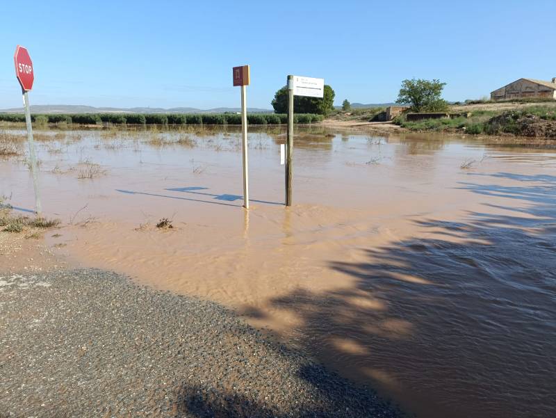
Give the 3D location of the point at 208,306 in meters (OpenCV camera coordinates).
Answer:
(-0.73, 1.02, 4.18)

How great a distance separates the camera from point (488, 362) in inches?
133

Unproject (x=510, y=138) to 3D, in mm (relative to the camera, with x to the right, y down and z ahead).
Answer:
(18123, -5472, 31234)

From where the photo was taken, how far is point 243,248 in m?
6.07

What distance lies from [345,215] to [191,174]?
6.71m

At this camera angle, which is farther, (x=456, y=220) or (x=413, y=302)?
(x=456, y=220)

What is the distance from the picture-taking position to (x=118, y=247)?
19.7ft

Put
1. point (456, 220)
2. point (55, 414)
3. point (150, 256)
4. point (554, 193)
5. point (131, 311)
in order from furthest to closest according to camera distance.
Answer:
point (554, 193), point (456, 220), point (150, 256), point (131, 311), point (55, 414)

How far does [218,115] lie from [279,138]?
113 ft

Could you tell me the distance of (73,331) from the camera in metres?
3.53

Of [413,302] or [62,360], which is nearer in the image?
[62,360]

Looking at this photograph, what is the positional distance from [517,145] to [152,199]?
2559 cm

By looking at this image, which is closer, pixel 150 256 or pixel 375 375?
pixel 375 375

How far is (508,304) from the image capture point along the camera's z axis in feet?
14.3

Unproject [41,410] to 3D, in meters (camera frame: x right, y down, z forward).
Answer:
(-1.53, 1.30, 2.59)

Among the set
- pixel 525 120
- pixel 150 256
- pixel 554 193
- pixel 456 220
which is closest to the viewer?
pixel 150 256

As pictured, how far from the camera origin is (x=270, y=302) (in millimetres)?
4367

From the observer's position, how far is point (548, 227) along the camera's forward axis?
7.26 meters

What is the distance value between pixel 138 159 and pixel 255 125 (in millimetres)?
43790

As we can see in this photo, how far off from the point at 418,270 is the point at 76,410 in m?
4.18

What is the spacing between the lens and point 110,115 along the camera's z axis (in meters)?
63.6

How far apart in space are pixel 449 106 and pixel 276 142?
39.8m

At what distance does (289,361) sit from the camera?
3.24 m
